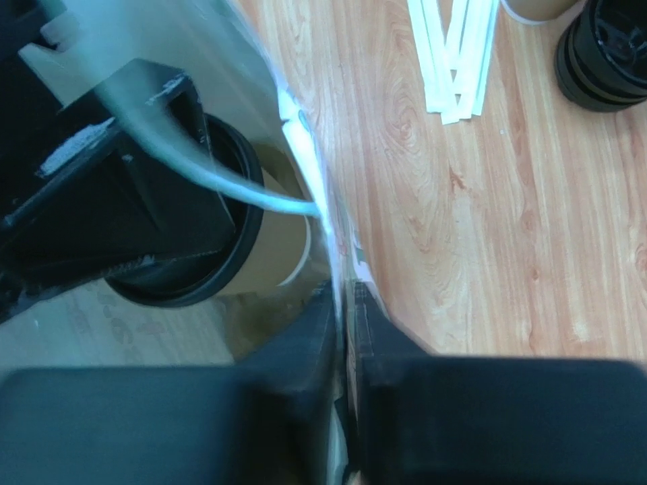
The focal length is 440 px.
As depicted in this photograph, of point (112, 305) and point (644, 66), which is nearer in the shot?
point (644, 66)

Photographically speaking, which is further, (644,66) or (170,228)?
(644,66)

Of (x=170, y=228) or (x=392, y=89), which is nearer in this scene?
(x=170, y=228)

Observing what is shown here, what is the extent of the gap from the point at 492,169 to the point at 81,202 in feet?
1.158

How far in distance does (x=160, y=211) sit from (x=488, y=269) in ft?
1.066

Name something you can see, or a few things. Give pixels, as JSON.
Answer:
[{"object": "thin bag wall", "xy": [301, 122]}, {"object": "cup", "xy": [278, 252]}]

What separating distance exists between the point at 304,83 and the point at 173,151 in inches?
11.98

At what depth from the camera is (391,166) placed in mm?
395

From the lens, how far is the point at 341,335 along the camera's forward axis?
4.40 inches

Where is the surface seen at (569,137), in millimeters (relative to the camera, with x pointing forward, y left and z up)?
(379, -222, 95)

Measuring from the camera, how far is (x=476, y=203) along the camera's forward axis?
0.388 meters

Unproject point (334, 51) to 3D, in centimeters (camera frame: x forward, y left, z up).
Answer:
(39.7, -1.1, 17.6)

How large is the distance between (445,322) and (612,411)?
0.378m

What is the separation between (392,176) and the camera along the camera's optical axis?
1.295 ft

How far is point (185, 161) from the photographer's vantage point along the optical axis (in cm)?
13.0

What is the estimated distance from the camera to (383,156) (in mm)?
395

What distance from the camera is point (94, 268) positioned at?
0.121 meters

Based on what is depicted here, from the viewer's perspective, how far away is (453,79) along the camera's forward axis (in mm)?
386
